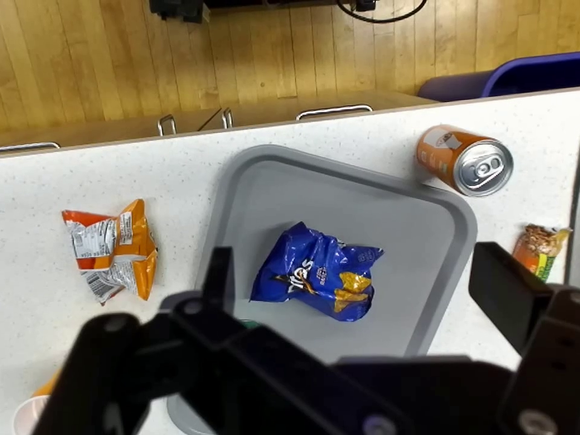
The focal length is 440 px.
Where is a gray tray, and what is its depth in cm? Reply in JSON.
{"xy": [286, 186], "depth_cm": 50.9}
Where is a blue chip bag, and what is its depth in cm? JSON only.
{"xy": [315, 270], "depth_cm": 50.0}
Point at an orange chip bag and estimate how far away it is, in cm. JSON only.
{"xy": [116, 252], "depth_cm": 48.5}
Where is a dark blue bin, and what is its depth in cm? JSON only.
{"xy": [568, 70], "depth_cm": 99.4}
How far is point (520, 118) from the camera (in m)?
0.488
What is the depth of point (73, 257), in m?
0.534
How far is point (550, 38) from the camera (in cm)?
137.1
